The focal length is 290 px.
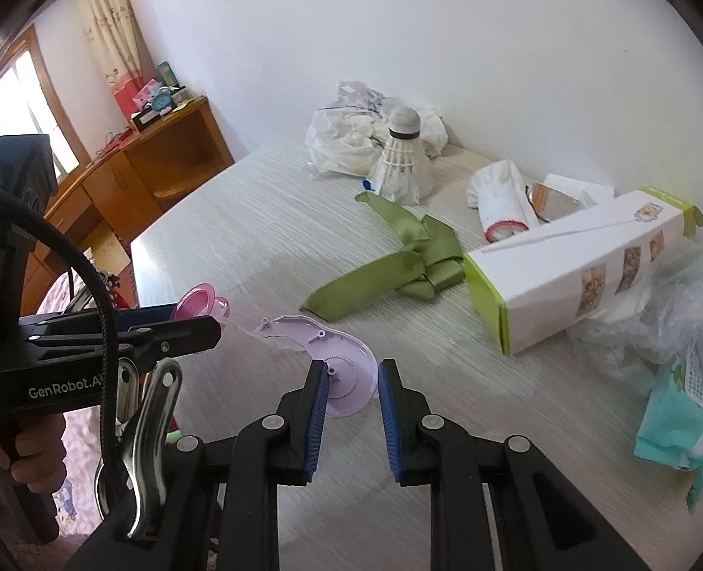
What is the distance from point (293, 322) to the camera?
14.5cm

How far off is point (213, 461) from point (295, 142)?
41.7cm

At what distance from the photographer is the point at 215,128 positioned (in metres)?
0.992

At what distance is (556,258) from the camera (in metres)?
0.115

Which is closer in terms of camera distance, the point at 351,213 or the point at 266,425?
the point at 266,425

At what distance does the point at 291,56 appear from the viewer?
0.389 meters

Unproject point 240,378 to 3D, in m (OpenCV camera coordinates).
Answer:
(-0.076, 0.062, 0.175)

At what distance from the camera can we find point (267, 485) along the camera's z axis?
53 mm

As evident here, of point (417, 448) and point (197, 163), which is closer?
point (417, 448)

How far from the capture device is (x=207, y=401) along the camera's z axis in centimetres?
16.8

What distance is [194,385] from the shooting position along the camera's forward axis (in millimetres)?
177

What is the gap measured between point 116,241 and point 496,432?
2.510m

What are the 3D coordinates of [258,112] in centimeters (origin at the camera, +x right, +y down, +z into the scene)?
(-25.7, -47.5, 64.3)

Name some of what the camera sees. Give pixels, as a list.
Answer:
- pink ring [197,299]
- teal packet [674,423]

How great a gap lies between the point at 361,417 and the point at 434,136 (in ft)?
0.898

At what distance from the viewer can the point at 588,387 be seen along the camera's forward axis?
12.1 centimetres

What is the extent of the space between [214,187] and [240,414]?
32.2 cm

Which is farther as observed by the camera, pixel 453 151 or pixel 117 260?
pixel 117 260
